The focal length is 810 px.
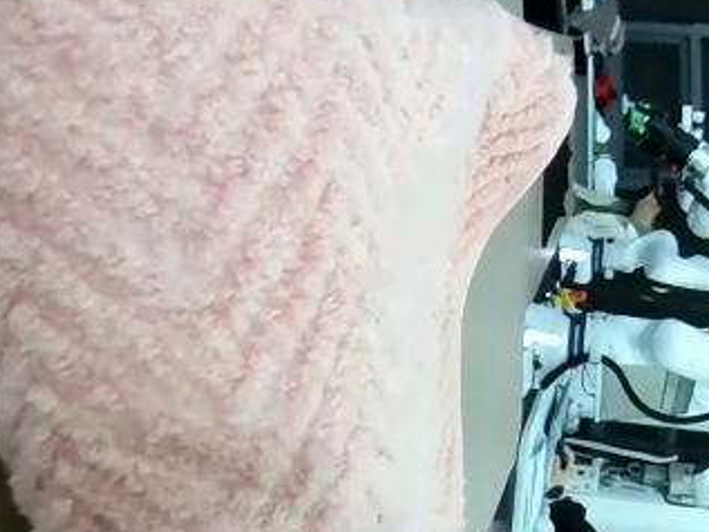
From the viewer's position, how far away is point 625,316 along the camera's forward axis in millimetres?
1842

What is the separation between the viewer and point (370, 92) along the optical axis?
0.134 meters

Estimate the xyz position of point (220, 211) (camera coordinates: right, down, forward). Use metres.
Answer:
(-0.019, -0.008, 0.117)

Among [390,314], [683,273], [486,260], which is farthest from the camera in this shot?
[683,273]

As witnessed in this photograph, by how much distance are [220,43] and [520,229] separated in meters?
0.645

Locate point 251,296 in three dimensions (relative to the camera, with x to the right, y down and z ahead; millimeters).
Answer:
(-15, 4, 119)

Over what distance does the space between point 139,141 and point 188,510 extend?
0.056 metres

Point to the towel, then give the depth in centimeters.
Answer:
[231,385], 11.8 centimeters

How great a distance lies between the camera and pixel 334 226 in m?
0.126

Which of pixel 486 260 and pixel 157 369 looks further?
pixel 486 260

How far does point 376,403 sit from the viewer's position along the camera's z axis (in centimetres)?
13.3

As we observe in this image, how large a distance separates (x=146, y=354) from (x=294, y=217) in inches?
1.18

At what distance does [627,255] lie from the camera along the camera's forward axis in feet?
8.314

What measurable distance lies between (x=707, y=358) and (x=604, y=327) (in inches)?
9.86

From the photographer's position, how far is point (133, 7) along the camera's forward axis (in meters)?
0.112

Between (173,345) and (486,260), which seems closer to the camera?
(173,345)

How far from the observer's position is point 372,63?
0.135 meters

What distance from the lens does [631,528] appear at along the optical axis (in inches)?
174.14
